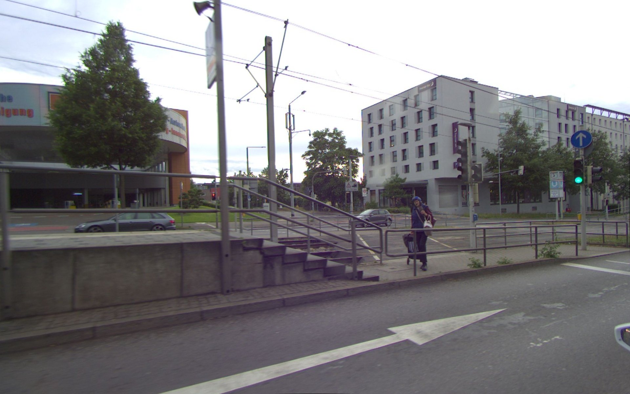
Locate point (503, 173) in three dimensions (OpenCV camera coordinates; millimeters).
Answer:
(27503, -3695, 47828)

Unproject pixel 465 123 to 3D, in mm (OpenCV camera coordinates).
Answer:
(4871, -2401, 10618)

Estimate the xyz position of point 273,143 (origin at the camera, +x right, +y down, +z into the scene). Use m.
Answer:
(-1.53, -1.87, 11.25)

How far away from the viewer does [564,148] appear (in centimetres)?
5694

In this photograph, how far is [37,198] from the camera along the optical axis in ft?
241

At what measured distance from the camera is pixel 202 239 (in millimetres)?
4616

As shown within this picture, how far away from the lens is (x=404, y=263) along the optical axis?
26.6 feet

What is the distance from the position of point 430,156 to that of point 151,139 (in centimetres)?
4227

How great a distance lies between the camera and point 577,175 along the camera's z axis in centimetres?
6046

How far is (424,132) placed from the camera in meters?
53.9

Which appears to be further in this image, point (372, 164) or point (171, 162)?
point (372, 164)

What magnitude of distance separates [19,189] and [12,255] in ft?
304

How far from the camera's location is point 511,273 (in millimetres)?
6694

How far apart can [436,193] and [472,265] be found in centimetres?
4890

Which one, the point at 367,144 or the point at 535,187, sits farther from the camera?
the point at 367,144

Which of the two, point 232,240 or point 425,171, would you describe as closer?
point 232,240

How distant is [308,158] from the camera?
56.8 m

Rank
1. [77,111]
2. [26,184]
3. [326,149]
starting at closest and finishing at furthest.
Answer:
[77,111]
[326,149]
[26,184]

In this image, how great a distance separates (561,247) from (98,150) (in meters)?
25.1

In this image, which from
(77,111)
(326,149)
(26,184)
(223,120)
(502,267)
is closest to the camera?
(223,120)

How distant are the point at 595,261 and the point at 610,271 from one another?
132 centimetres

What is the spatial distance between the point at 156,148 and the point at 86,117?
5260 millimetres

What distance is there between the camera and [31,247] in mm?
3660
